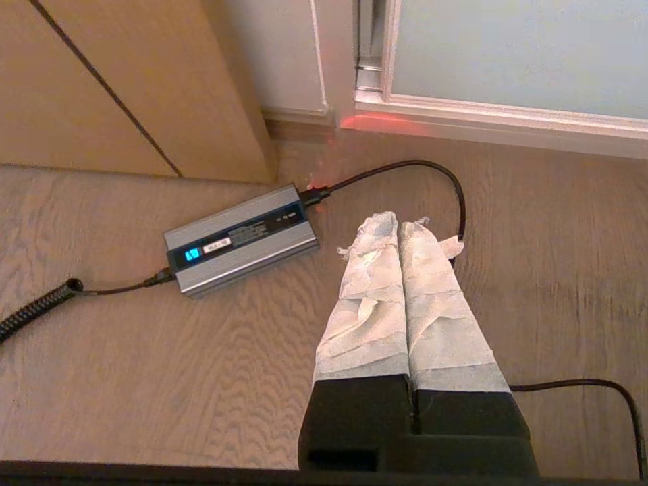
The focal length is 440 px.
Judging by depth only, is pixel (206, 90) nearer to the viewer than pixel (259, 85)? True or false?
True.
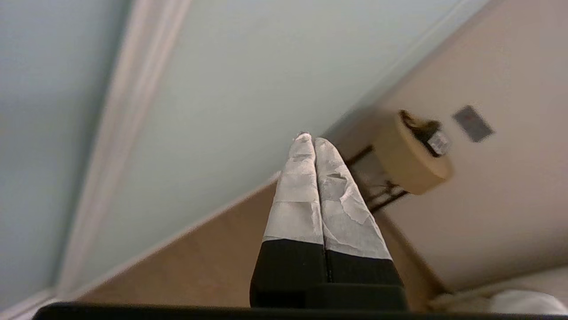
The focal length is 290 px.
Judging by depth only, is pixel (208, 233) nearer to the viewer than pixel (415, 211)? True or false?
True.
